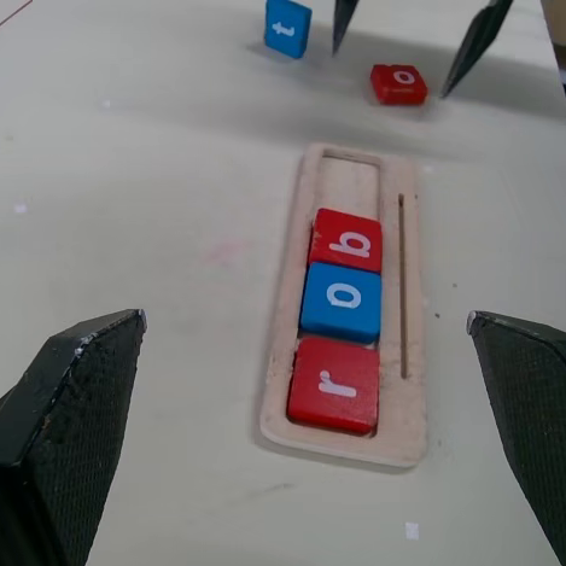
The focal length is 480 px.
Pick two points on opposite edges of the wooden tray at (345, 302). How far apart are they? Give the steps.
Physical size: about 5.7 cm
Opposite edges: (278, 294), (422, 313)
Apparent size = sqrt((422 - 278)^2 + (313 - 294)^2) = 145 px
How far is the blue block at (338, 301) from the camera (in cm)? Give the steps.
Physical size: about 2.9 cm
Opposite edges: (304, 295), (380, 310)
Apparent size = sqrt((380 - 304)^2 + (310 - 295)^2) = 77 px
Depth = focal length * physical size / apparent size = 480 * 2.9 / 77 = 18.1 cm
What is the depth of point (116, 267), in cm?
18.2
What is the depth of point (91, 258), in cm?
18.3
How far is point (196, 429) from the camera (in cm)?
14.8
